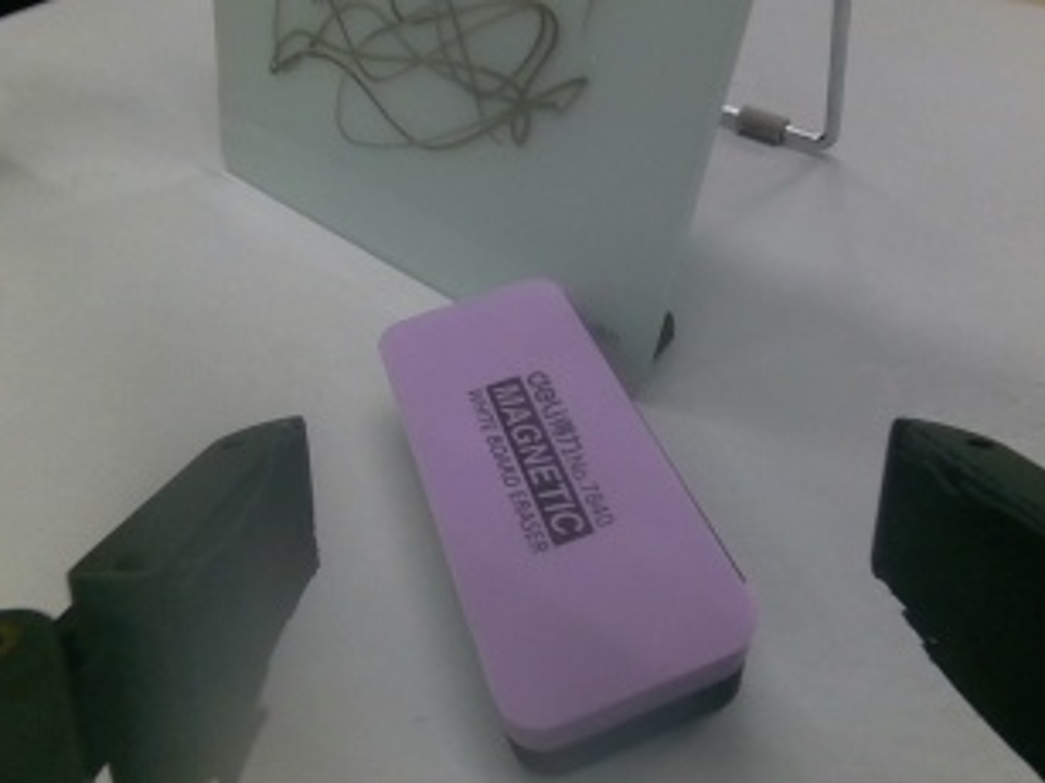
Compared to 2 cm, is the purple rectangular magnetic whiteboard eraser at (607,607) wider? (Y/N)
Y
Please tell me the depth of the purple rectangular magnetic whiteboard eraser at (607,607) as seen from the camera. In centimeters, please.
It's 13.5 cm away.
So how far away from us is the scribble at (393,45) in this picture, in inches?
The scribble at (393,45) sits about 8.6 in away.
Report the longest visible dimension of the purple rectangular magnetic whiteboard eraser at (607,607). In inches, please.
Around 4.3 in long.
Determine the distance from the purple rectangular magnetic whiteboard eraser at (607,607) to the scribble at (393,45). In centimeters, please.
I'd say 17.5 cm.
